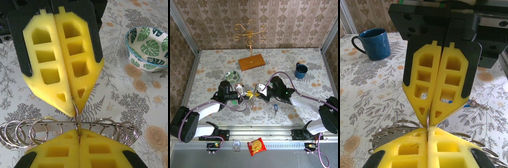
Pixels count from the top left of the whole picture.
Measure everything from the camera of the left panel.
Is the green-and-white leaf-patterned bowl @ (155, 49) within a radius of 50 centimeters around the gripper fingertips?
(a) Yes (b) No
(a)
